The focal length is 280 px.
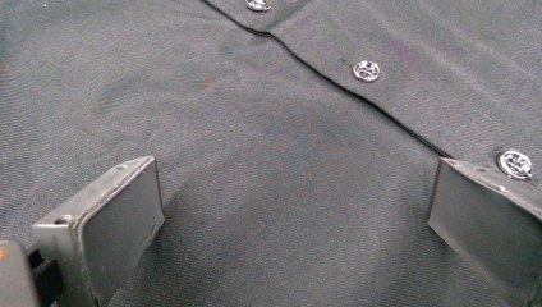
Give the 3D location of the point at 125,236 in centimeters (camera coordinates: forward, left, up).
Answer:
(6.4, 3.4, -1.9)

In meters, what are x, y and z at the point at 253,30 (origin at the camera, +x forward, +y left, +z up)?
(0.132, 0.008, 0.059)

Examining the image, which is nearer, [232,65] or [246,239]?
[246,239]

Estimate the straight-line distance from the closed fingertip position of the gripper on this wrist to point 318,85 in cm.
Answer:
3.8

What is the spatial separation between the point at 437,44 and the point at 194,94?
4.49 inches

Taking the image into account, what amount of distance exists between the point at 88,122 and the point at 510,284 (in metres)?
0.141

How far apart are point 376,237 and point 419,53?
3.48 inches

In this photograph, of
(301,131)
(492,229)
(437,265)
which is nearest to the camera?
(492,229)

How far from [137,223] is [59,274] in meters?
0.019

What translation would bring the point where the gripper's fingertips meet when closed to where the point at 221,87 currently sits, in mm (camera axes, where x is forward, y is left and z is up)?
(4, 30, 35)

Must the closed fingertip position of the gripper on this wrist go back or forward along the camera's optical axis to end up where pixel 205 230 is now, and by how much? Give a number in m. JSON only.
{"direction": "back", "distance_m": 0.021}

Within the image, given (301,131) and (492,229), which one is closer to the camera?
(492,229)

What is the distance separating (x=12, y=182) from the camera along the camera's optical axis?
9.9 cm

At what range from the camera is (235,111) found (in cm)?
11.2

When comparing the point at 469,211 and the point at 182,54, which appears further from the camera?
the point at 182,54

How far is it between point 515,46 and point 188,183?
15.8cm

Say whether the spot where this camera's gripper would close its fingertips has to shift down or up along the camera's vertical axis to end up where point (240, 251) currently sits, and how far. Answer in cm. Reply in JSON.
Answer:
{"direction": "down", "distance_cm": 2.4}

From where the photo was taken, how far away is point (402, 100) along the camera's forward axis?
0.373 ft

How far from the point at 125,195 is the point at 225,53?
0.084 metres

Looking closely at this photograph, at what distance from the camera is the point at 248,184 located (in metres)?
0.099

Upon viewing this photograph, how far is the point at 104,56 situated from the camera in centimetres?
12.6

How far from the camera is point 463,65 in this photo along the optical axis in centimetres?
12.3

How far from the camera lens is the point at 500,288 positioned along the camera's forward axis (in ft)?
0.206

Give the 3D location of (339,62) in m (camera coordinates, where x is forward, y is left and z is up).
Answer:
(0.123, -0.030, 0.041)

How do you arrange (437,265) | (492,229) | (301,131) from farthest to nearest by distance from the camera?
(301,131)
(437,265)
(492,229)

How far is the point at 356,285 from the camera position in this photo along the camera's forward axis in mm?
85

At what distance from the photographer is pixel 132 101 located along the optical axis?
0.115 m
